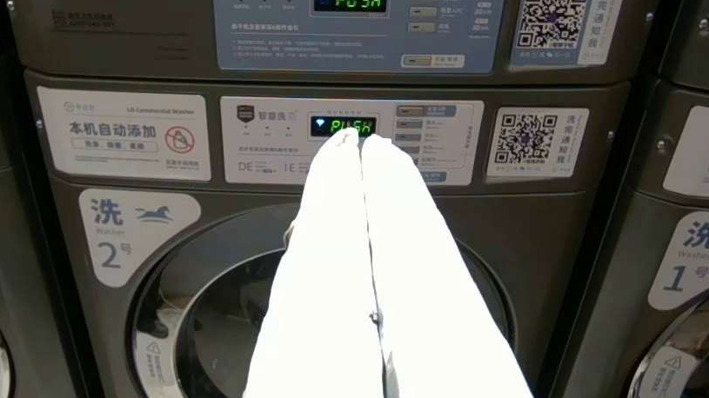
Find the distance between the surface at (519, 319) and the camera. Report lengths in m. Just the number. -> 0.811
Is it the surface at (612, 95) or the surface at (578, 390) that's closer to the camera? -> surface at (612, 95)
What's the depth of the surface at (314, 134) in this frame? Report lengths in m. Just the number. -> 0.628
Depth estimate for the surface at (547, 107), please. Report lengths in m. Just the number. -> 0.642
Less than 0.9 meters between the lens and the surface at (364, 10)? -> yep
